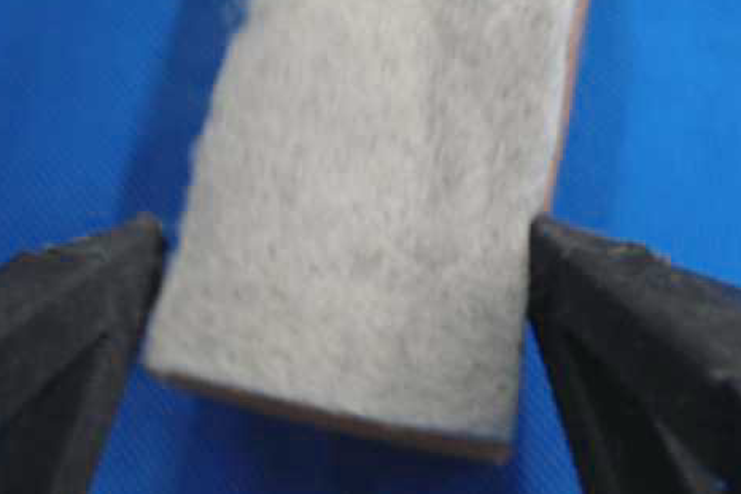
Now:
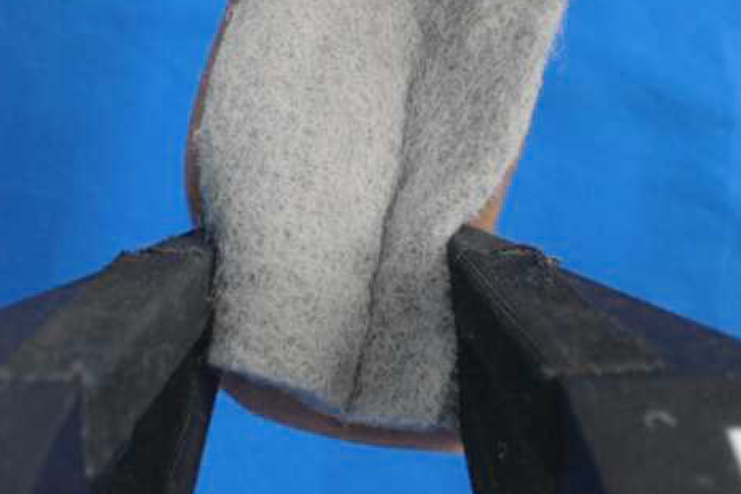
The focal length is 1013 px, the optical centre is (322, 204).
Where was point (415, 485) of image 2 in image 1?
out of view
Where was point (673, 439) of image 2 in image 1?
on the gripper
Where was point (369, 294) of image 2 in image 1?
moved
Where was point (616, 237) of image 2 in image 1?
out of view
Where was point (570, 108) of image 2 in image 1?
out of view
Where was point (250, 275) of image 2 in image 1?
moved
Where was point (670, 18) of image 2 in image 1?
out of view
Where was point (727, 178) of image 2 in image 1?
out of view
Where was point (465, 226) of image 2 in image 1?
moved
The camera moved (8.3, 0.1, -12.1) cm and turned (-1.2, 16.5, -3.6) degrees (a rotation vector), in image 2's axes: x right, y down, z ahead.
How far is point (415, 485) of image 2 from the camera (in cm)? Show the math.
Same point in image 1: out of view, so can't triangulate
Estimated depth ≈ 26.9 cm
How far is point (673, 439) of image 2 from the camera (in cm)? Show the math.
Same point in image 1: it moves with the camera, so can't triangulate
Estimated depth ≈ 8.7 cm
